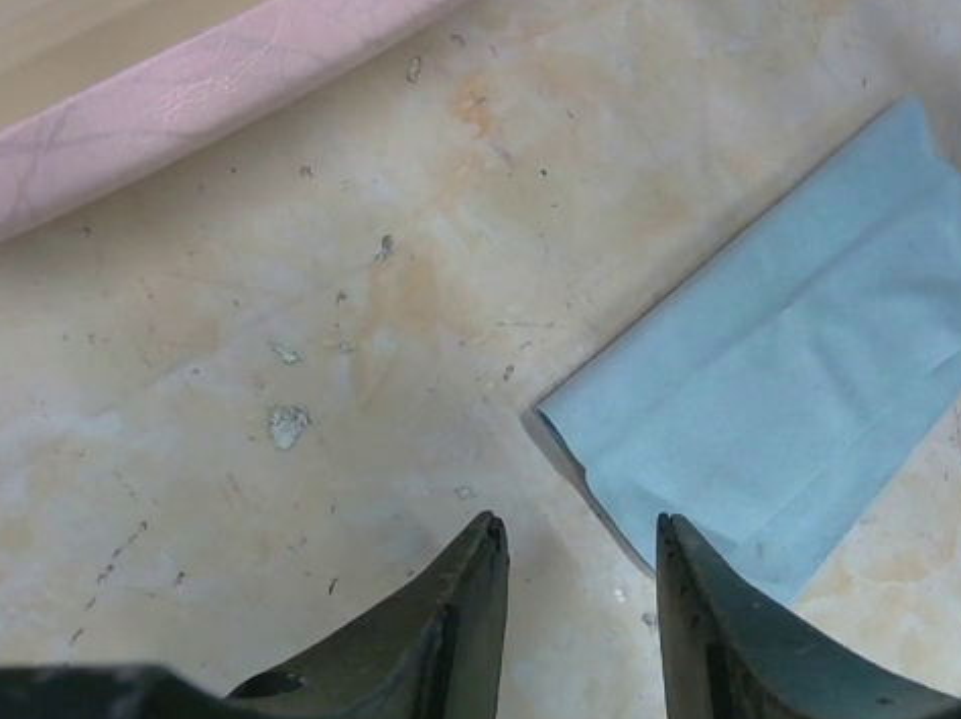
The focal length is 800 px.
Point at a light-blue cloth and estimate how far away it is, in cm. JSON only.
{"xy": [773, 393], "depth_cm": 19.5}
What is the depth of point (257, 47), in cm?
11.8
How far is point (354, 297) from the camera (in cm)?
16.9
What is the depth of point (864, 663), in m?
0.082
